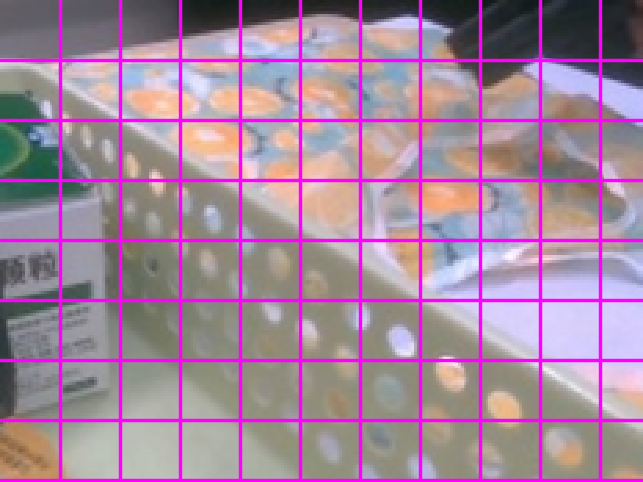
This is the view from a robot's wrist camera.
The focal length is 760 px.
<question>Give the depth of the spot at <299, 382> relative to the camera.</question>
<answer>22.4 cm</answer>
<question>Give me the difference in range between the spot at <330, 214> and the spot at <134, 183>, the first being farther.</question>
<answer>11.8 cm</answer>
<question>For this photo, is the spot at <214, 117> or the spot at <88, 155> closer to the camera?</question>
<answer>The spot at <88, 155></answer>
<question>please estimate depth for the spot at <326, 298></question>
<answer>20.7 cm</answer>
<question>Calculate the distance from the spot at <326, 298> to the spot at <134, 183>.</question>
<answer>9.2 cm</answer>
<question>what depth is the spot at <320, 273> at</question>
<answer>20.6 cm</answer>
